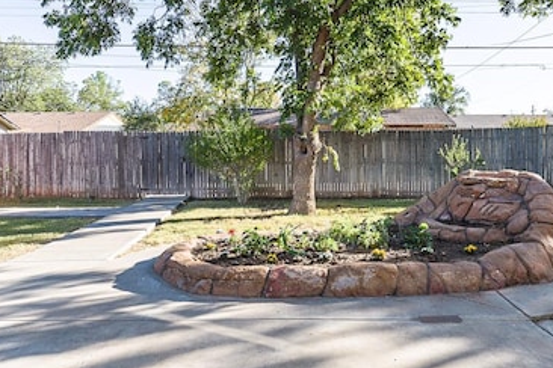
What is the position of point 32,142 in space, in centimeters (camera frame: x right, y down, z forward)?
(-606, -105, 1350)

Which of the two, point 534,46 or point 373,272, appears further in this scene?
point 534,46

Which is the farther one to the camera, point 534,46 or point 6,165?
point 534,46

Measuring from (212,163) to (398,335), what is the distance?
826cm

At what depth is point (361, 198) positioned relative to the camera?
12.4 meters

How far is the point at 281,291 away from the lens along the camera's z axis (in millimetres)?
4393

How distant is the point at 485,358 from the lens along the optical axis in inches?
118

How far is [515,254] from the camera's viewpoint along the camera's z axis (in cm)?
463

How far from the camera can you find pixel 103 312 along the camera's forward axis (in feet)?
13.4

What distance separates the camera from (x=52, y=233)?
7992mm

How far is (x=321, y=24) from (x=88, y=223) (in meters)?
4.93

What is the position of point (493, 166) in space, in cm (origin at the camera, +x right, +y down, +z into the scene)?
(515, -41, 1213)

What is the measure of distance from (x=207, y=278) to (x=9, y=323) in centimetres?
148

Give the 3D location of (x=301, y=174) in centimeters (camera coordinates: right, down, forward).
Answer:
(48, -19, 984)

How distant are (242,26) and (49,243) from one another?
5316 mm

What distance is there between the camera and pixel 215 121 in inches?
439

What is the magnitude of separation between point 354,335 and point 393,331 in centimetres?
28

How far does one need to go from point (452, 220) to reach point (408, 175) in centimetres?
650

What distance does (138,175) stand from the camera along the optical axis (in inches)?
518

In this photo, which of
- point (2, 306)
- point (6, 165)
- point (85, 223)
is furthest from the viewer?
point (6, 165)

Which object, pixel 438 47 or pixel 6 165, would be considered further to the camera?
pixel 6 165

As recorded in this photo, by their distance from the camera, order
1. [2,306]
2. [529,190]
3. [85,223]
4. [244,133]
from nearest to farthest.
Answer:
[2,306] → [529,190] → [85,223] → [244,133]

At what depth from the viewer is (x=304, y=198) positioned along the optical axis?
9853 millimetres
